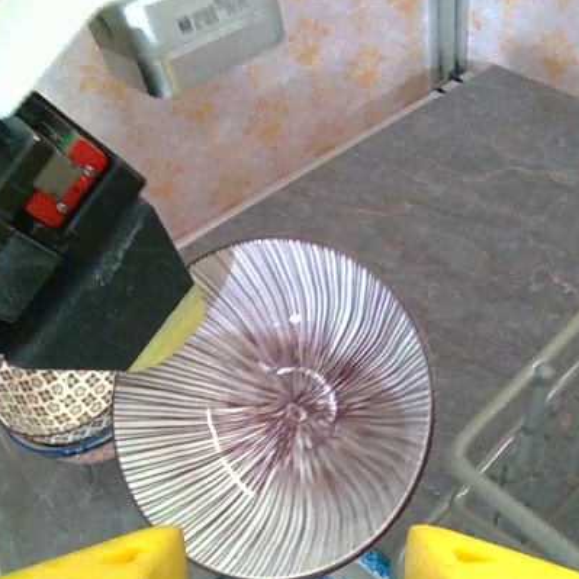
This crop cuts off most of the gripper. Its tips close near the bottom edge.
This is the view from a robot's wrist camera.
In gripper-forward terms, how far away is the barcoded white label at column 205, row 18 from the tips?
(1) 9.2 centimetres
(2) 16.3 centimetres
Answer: (1) 9.2 centimetres
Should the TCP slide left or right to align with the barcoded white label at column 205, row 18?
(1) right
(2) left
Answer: (2) left
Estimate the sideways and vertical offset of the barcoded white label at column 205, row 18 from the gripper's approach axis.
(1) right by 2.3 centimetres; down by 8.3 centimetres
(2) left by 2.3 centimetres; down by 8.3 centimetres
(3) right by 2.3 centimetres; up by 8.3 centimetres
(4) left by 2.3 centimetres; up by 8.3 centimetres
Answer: (4) left by 2.3 centimetres; up by 8.3 centimetres
